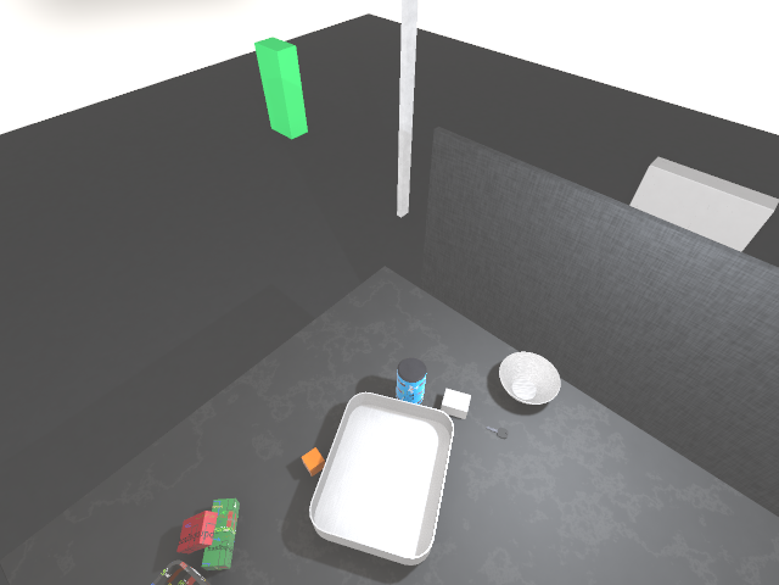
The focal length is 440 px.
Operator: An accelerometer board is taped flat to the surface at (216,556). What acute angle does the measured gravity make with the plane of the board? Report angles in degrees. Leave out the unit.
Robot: 90
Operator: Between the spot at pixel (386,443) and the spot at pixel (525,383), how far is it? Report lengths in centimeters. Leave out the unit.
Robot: 37.7
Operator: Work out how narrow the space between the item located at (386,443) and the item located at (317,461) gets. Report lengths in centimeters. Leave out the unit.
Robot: 0.9
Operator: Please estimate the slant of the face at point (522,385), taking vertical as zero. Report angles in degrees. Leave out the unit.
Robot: 89
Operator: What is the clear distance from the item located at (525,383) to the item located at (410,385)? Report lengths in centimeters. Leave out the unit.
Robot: 17.8
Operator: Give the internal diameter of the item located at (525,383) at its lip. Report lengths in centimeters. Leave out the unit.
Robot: 13.9
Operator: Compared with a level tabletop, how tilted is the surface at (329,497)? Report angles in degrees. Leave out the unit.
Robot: 1
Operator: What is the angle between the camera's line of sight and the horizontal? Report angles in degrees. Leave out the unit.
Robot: 48
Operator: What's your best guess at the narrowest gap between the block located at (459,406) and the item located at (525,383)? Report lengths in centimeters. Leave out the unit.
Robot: 7.7
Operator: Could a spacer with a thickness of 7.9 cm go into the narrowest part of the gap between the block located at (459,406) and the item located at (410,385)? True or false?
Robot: False.
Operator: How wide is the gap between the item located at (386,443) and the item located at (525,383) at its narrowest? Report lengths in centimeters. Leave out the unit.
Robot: 15.2
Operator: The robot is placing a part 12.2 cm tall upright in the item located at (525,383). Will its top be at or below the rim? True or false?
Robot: False.
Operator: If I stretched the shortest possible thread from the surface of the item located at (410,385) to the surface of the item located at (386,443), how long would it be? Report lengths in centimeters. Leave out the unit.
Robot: 1.4
